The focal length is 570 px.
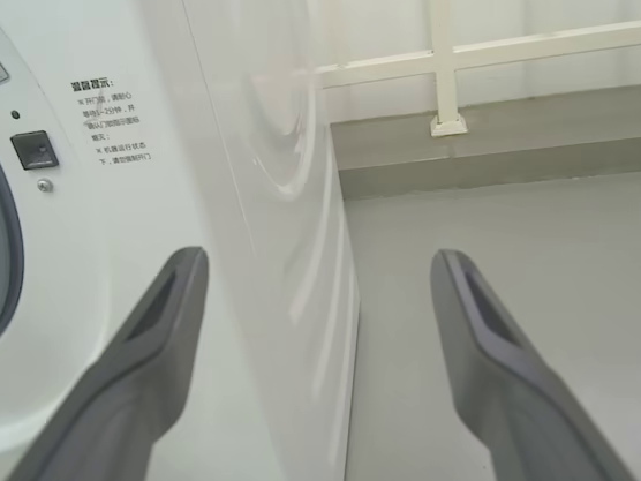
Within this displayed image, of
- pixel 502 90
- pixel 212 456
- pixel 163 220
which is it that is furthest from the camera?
pixel 502 90

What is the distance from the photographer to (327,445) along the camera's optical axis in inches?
22.09

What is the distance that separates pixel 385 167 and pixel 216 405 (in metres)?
0.834

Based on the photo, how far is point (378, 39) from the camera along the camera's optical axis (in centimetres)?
120.0

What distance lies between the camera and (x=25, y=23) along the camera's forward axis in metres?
0.261

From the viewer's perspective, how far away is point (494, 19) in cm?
114.7

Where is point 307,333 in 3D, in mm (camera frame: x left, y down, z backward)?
(14, 84, -514)

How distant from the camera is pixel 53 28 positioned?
261 mm

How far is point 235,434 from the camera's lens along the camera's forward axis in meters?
0.402

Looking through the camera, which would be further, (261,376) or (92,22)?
(261,376)

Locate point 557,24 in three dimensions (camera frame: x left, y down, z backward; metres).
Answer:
(-0.478, -0.439, -1.141)

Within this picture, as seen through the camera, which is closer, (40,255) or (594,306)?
(40,255)

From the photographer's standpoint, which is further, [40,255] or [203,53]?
[40,255]

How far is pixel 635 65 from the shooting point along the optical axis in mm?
1232

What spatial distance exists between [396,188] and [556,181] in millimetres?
309

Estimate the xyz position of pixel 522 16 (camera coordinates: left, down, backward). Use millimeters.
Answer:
(-407, -454, -1137)

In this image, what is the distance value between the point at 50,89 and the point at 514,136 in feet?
3.350

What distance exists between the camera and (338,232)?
0.745 metres

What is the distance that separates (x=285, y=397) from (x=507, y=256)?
23.92 inches

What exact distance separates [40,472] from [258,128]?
1.211ft

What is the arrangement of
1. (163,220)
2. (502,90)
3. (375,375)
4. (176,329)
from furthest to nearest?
(502,90) → (375,375) → (163,220) → (176,329)

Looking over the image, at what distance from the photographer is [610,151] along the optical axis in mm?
1066

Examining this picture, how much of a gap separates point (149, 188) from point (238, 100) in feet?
0.336
